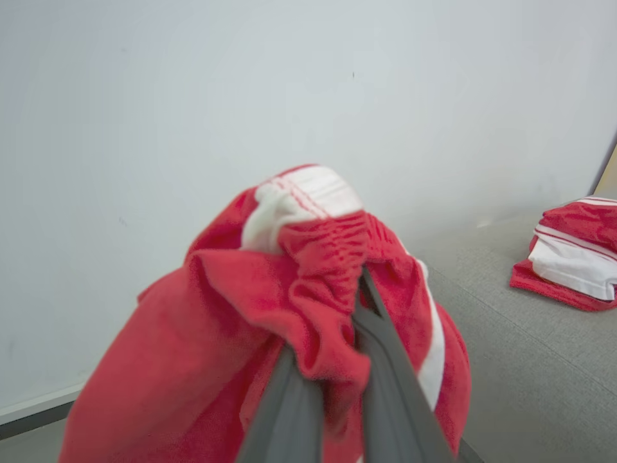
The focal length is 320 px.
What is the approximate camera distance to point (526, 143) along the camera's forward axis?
934mm

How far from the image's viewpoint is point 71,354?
55.4 centimetres

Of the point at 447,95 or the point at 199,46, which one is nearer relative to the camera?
the point at 199,46

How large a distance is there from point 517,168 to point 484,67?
1.334 feet

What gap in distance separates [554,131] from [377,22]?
2.685 feet

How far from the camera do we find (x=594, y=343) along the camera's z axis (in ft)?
1.137

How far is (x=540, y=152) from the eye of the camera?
0.999 metres

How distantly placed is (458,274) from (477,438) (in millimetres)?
252

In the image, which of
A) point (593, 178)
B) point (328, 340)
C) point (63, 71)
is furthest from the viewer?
point (593, 178)

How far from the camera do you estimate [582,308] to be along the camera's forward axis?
381mm

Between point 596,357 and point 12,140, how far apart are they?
76.3 centimetres

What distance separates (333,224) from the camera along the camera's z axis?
0.262ft

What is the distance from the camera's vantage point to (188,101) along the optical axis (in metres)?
0.478

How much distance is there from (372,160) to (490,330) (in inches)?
16.35

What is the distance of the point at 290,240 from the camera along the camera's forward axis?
79 mm

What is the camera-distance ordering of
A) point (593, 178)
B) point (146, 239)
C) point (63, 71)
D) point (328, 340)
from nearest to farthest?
1. point (328, 340)
2. point (63, 71)
3. point (146, 239)
4. point (593, 178)

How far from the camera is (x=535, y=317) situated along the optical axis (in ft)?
1.299

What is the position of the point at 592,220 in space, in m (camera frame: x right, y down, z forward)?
(0.401, -0.017, 0.406)

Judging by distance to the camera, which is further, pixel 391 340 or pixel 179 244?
pixel 179 244

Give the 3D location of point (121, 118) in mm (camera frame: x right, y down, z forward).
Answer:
(-254, -155, 449)

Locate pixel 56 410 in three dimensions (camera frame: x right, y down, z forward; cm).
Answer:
(-46.3, 32.8, 57.5)

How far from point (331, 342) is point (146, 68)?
49.5 centimetres

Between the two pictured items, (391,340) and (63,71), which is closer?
(391,340)
